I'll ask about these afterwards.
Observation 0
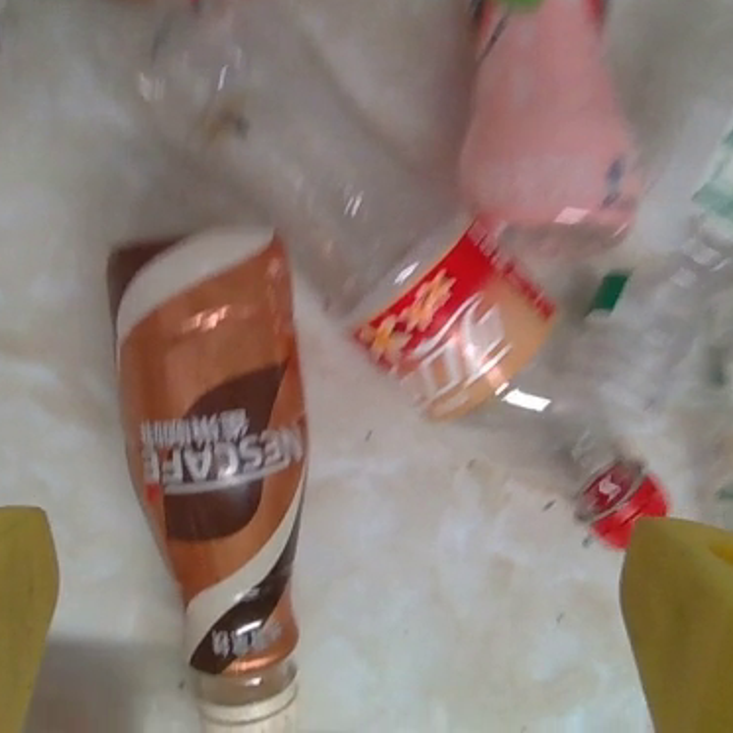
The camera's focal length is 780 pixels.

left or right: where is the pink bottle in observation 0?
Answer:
right
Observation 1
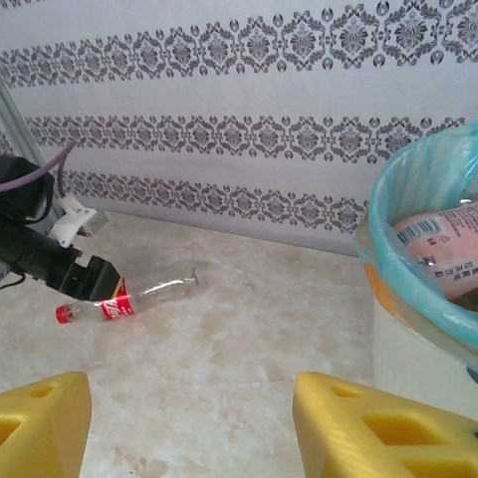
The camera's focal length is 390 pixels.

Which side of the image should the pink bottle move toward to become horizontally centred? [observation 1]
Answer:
left
